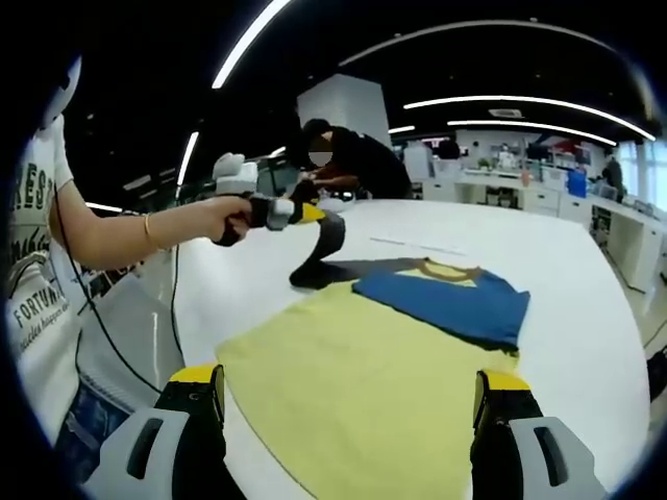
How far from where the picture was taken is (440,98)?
354.4cm

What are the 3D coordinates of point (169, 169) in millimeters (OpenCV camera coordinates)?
(-4010, -2204, 3511)

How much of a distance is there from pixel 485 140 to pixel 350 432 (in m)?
5.633

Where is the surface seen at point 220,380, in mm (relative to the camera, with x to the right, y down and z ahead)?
(-63, 59, 89)

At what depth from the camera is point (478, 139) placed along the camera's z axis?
3784mm

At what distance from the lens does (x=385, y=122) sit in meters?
3.151

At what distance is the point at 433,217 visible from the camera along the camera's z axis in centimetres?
77.3

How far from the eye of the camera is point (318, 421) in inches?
7.16

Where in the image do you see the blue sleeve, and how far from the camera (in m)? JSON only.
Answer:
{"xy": [448, 301], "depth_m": 0.317}

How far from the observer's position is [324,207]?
1087 mm

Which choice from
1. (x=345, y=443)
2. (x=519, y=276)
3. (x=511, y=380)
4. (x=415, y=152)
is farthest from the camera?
(x=415, y=152)

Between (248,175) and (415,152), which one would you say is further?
(415,152)

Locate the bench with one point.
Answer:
(562, 261)

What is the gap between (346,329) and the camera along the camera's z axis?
0.305 m

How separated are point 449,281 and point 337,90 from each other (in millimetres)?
3409

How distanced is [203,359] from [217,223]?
218 mm

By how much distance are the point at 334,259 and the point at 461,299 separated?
1.066 feet

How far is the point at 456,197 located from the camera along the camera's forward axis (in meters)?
2.108

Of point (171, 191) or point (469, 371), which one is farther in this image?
point (171, 191)
